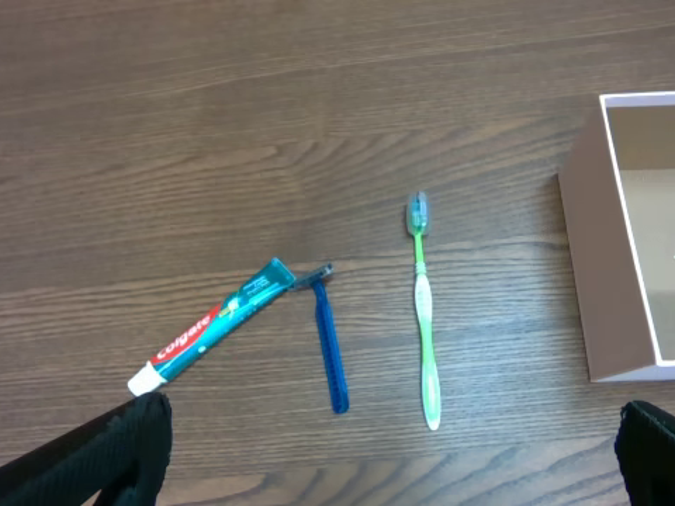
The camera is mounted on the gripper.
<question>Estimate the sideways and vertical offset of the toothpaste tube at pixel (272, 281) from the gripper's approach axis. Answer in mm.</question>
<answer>103 to the left, then 115 down</answer>
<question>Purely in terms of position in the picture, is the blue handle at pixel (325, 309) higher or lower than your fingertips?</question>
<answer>higher</answer>
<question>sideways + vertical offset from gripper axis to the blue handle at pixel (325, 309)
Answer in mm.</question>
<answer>57 to the left, then 130 down</answer>
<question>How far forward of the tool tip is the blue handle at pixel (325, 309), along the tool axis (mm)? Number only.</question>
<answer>240</answer>
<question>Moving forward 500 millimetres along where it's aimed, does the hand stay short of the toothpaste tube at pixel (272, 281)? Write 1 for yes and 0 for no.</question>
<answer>0</answer>
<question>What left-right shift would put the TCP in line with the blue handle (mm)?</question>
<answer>57 to the left</answer>
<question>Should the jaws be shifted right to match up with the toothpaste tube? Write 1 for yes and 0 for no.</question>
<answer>0</answer>
